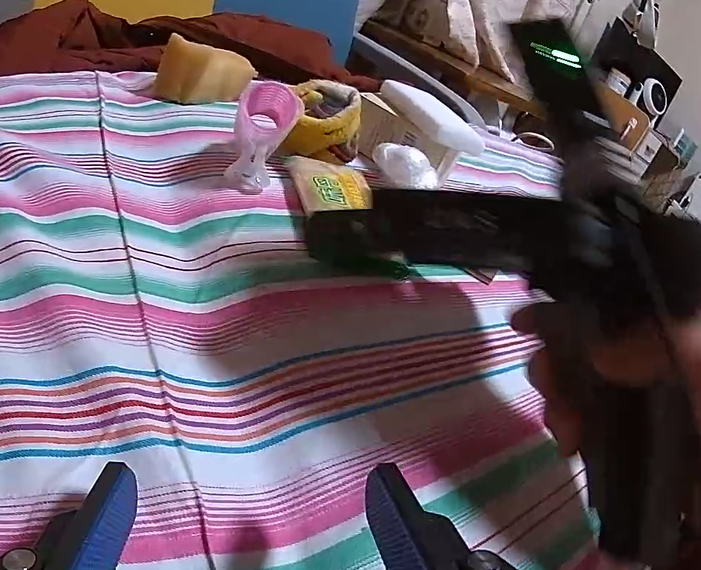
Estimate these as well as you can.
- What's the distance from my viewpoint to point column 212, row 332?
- 19.0 centimetres
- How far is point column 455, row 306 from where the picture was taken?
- 27.1 centimetres
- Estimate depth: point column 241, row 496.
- 13.8 centimetres
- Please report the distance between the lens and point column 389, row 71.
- 99.2 centimetres
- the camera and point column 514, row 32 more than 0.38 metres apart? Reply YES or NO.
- NO
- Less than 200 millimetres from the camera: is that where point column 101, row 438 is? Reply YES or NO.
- YES
